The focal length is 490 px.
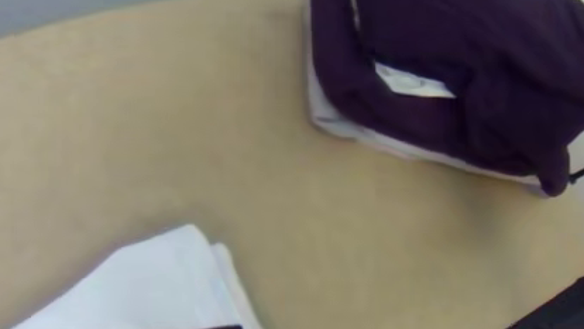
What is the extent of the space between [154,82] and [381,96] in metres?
0.173

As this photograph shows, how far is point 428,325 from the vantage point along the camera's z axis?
14.55 inches

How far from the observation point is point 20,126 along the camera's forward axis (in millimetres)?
296

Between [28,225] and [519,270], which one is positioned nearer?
[28,225]

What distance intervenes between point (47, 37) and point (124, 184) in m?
0.137

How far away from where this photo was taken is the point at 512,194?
50.3cm

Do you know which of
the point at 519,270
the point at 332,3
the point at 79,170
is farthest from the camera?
the point at 519,270

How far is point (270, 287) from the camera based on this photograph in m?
0.327

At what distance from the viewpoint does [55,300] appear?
0.840ft

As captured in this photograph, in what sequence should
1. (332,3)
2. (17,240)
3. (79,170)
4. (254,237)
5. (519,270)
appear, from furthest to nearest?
(519,270), (332,3), (254,237), (79,170), (17,240)

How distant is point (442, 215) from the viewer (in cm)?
43.5

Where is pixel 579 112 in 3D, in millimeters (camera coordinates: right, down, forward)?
(272, -57, 409)

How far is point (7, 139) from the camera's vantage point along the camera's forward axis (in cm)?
28.8

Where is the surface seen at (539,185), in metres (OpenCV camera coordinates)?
(0.282, 0.020, 0.506)

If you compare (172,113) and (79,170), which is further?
(172,113)

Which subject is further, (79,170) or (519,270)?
(519,270)

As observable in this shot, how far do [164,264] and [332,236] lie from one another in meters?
0.135

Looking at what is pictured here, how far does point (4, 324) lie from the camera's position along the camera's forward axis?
23.8 cm

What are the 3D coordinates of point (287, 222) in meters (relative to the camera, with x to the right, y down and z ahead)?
(-0.004, 0.042, 0.357)

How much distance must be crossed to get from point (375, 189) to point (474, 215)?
0.120 meters

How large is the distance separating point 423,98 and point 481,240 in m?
0.164

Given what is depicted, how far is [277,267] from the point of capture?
1.106 ft

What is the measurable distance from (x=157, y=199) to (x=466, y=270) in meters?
0.278
